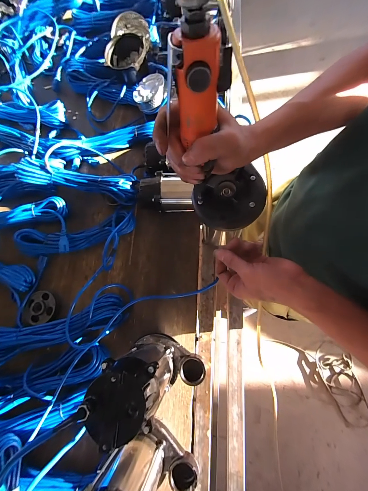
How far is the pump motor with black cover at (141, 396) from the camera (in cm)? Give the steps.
Endpoints: (86, 431), (183, 347)
Real span ~ 22.3 cm
Apparent span = sqrt((183 - 86)**2 + (431 - 347)**2) = 128 px
Focal length ~ 220 px
Distance from the camera = focal length * real span / apparent span = 220 * 22.3 / 128 = 38.3 cm
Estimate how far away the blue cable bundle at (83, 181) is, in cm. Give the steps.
Endpoints: (15, 171), (136, 190)
Real span ~ 33.6 cm
Apparent span = sqrt((136 - 15)**2 + (190 - 171)**2) = 122 px
Distance from the camera = focal length * real span / apparent span = 220 * 33.6 / 122 = 60.6 cm
